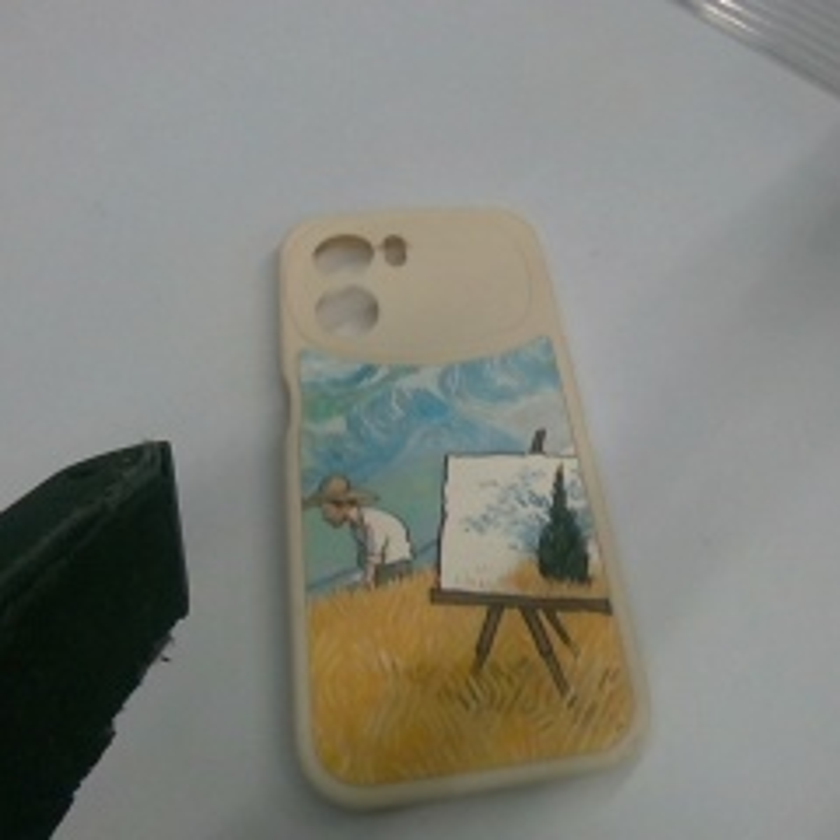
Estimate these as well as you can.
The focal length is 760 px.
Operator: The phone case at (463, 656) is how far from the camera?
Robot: Roughly 0.173 metres.
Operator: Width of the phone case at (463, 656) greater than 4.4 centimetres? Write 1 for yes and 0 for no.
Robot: 1
